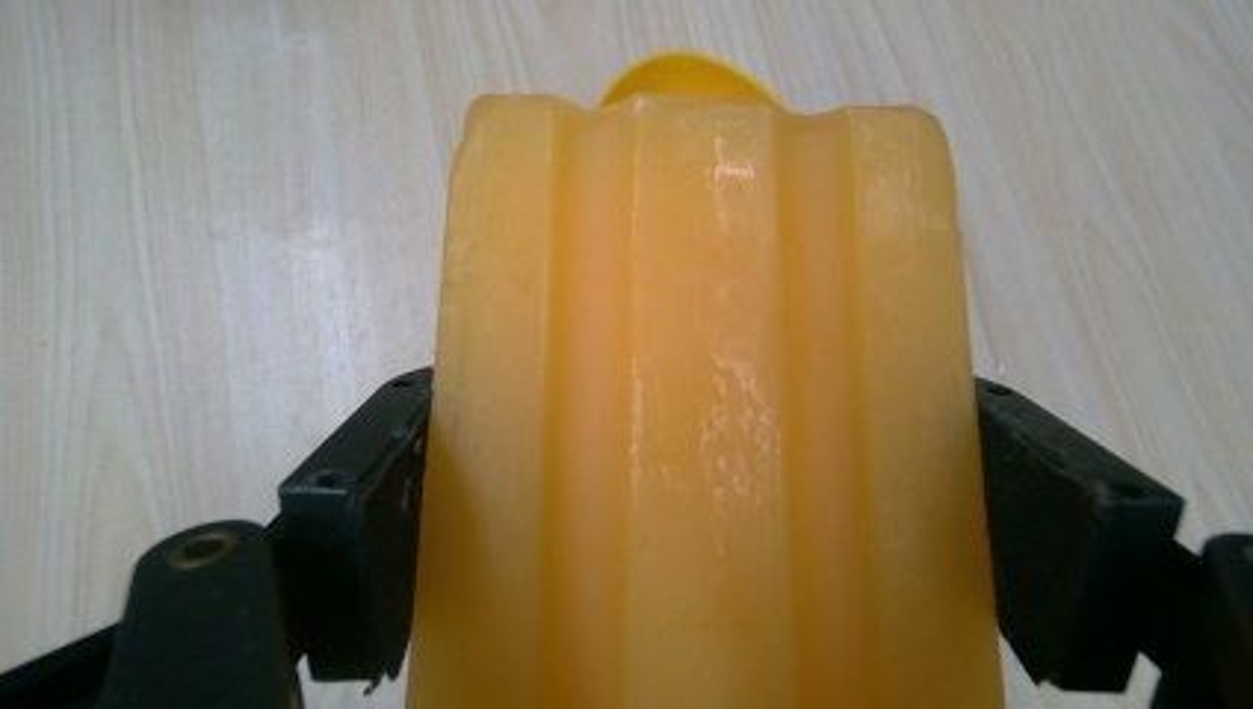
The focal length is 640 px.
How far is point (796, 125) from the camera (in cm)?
8.6
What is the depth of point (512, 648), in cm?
7.4
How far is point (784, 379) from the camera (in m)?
0.078
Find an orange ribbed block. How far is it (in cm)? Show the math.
Pixel: (707, 542)
Edge pixels: (435, 403), (973, 403)
Span in pixels = 973 - 435 = 538 px
Physical span ≈ 6.6 cm
Depth = focal length · physical span / span in pixels = 640 · 6.6 / 538 = 7.9 cm
